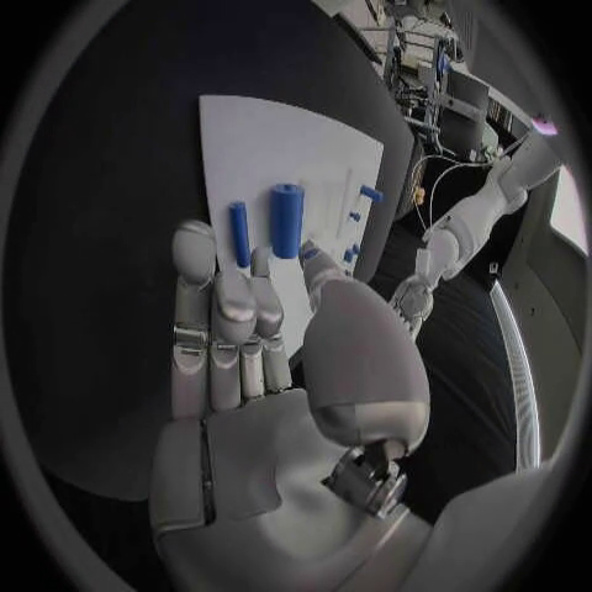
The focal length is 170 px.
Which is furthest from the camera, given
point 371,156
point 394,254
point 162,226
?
point 394,254

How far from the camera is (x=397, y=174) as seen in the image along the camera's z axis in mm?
454

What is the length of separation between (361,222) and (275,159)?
0.29m

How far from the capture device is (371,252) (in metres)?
0.57

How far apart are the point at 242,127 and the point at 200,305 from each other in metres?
0.12

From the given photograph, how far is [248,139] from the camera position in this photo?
0.12m

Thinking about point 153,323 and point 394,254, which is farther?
point 394,254

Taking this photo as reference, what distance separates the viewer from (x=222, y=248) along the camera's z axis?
5.73 inches

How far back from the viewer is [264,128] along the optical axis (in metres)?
0.12

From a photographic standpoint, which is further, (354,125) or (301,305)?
(301,305)

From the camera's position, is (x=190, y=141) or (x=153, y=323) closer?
(x=190, y=141)

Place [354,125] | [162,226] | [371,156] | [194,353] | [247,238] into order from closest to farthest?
1. [194,353]
2. [162,226]
3. [247,238]
4. [354,125]
5. [371,156]

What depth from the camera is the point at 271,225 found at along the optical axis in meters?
0.16

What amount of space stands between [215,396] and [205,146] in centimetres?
13.9

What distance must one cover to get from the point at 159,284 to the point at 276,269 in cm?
13.5

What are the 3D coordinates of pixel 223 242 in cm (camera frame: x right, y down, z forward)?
(-6.3, -3.9, 14.4)

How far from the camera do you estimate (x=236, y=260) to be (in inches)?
6.41

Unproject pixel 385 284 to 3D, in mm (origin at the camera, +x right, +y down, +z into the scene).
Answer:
(858, -79, 1368)

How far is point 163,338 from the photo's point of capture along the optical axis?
0.14m

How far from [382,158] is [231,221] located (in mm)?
391

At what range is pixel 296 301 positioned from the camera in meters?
0.29

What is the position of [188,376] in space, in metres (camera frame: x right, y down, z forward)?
(-0.055, 0.035, 0.073)

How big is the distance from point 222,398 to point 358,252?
368 millimetres
